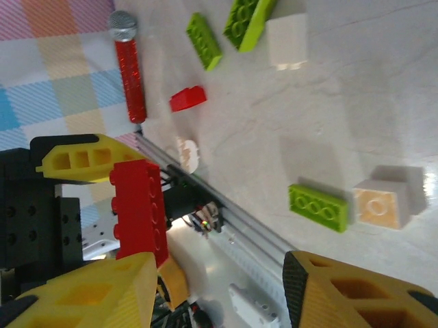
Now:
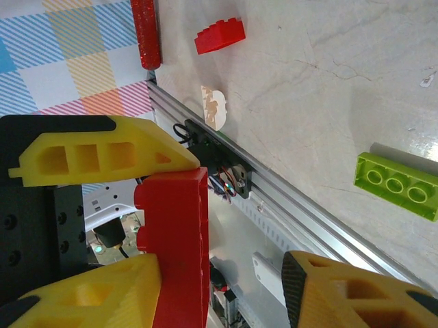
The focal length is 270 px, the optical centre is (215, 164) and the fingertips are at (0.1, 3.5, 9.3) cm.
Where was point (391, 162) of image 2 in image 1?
[310, 190]
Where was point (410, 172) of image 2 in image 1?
[321, 196]
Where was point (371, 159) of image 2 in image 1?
[296, 189]
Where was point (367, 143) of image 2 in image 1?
[294, 177]
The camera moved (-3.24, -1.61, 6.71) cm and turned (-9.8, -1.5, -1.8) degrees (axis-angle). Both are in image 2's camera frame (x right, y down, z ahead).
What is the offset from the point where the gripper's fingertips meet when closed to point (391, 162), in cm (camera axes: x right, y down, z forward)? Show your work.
Match in image 1: (310, 190)
Lens distortion: small
With the camera's turn undone = (310, 190) rotated by (9.8, 1.5, 1.8) degrees = (318, 147)
Shift in x = 318 − 391 = -73 px
Pixels from centre = 318 − 215 = 103 px
Depth = (focal length × move right − pixels from centre × move ahead) ÷ shift = (270 × (-3.24) − 103 × 6.71) ÷ (-73) = (-874.8 − 691.13) ÷ (-73) = -1565.93 ÷ (-73) = 21.5 cm
Right of the camera ≈ 14.2 cm
Down from the camera ≈ -0.2 cm
From the fingertips = (right, down, depth) − fingertips = (14.2, -0.2, 21.5) − (0.1, 3.5, 9.3) = (14.1, -3.7, 12.2) cm
If I closed now, would that point be between the fingertips? no
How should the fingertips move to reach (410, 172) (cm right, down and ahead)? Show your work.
Match in image 1: (321, 196)
Lens distortion: small
With the camera's turn undone = (321, 196) rotated by (9.8, 1.5, 1.8) degrees = (328, 153)
Shift in x = 328 − 410 = -82 px
Pixels from centre = 328 − 215 = 113 px
Depth = (focal length × move right − pixels from centre × move ahead) ÷ shift = (270 × (-3.24) − 113 × 6.71) ÷ (-82) = (-874.8 − 758.23) ÷ (-82) = -1633.03 ÷ (-82) = 19.9 cm
Right of the camera = (x − centre x) × depth ÷ focal length = (410 − 215) × 19.9 ÷ 270 = 14.4 cm
Down from the camera = (y − centre y) × depth ÷ focal length = (172 − 164) × 19.9 ÷ 270 = 0.6 cm
From the fingertips = (right, down, depth) − fingertips = (14.4, 0.6, 19.9) − (0.1, 3.5, 9.3) = (14.3, -2.9, 10.6) cm
If I closed now, would that point be between the fingertips? no
